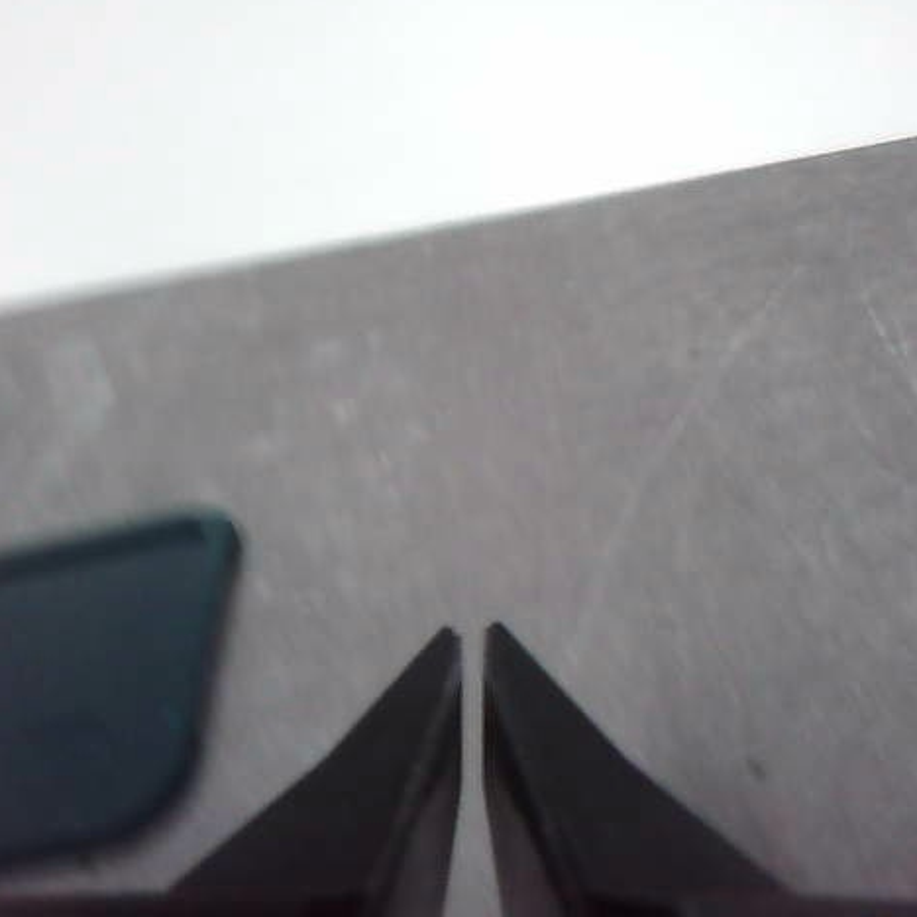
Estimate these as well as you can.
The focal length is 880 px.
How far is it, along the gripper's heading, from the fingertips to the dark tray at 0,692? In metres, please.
Roughly 0.166m ahead of the tips.
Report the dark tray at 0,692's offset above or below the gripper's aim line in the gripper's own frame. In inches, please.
Go 5.1in down.
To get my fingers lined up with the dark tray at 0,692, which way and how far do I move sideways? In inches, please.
6.7in left, more or less.
